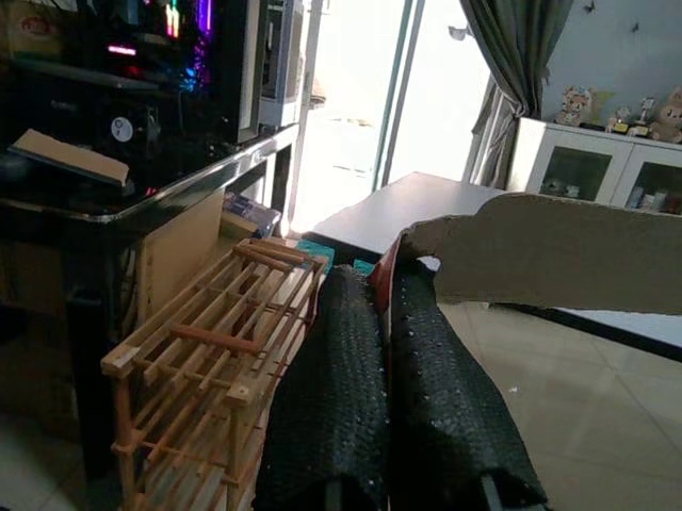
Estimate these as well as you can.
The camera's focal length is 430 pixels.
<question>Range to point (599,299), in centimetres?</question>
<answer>Roughly 11.8cm.</answer>
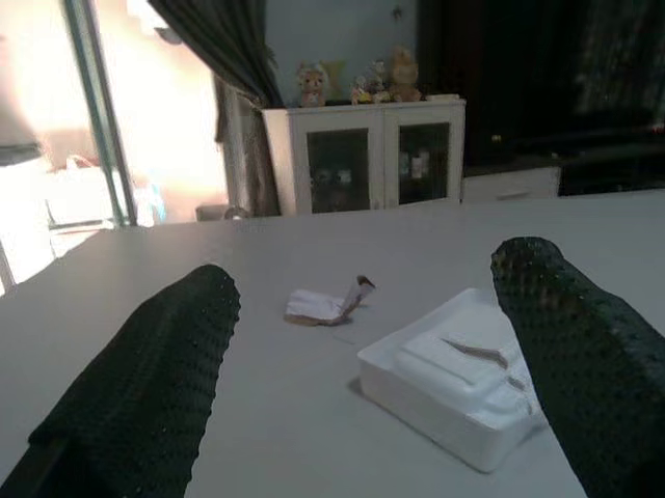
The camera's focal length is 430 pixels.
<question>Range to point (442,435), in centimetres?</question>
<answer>Roughly 25.3cm.</answer>
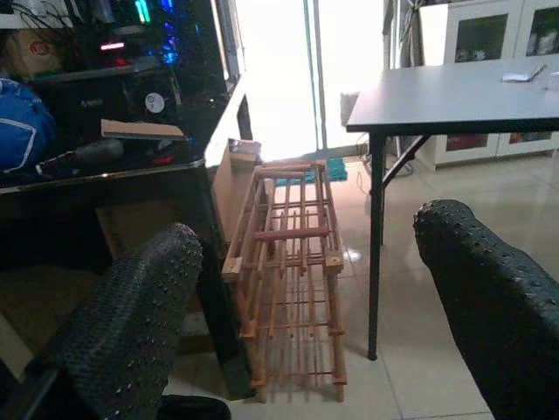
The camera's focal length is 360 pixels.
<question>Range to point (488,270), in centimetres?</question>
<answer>Roughly 7.1cm.</answer>
